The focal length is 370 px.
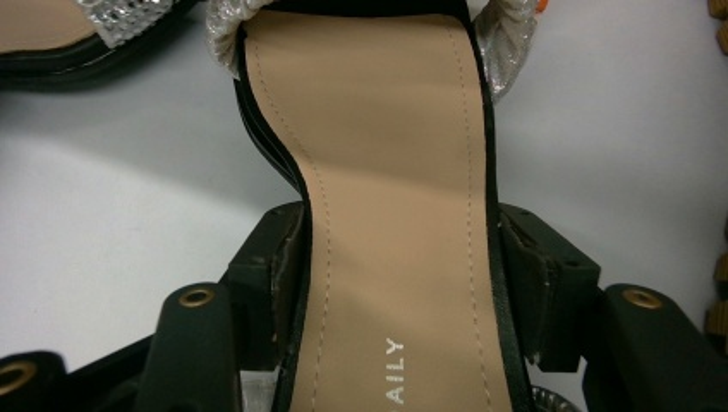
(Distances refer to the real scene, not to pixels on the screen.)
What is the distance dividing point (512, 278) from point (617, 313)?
22 mm

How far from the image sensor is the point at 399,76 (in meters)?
0.111

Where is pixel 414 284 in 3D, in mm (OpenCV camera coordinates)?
(11, 17, 81)

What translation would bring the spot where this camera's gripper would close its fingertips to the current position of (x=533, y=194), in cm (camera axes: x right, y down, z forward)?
(5.2, -1.0, 2.1)

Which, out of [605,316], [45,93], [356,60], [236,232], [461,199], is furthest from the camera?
[45,93]

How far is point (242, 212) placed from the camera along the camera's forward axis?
0.140m

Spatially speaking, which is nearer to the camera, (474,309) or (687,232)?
(474,309)

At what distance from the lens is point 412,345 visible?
7.4 cm

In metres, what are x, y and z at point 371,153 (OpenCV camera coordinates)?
(0.002, -0.013, 0.097)

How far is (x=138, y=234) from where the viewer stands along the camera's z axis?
0.140 metres

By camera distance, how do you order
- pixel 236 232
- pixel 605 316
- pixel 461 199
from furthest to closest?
pixel 236 232, pixel 461 199, pixel 605 316

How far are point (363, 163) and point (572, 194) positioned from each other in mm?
83

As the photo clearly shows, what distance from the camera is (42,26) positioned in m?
0.143

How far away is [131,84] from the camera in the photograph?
0.540ft

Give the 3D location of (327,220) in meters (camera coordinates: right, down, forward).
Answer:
(-0.009, 0.004, 0.089)

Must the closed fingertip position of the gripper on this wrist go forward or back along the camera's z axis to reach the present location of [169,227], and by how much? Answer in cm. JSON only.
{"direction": "forward", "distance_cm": 2.8}

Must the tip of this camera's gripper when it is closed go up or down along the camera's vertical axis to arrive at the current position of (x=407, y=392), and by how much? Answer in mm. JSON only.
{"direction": "down", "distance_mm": 28}

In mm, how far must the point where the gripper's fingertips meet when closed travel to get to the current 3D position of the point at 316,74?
52

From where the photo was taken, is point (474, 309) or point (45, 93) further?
point (45, 93)

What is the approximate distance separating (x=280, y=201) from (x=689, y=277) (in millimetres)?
140

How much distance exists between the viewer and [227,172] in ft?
0.479

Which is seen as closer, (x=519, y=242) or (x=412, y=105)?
(x=519, y=242)

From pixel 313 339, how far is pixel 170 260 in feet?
0.282

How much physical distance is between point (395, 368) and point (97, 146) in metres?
0.155

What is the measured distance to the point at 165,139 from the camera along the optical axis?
0.153 metres

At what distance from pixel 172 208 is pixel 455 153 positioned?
0.356 feet

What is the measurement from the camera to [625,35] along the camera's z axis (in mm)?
152
